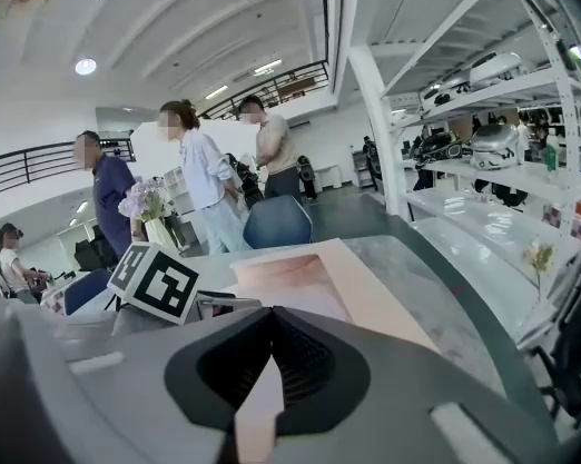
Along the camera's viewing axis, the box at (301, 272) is 0.34 metres out.
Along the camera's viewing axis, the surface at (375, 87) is 1.60 metres out.
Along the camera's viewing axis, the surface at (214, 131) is 3.07 metres out.
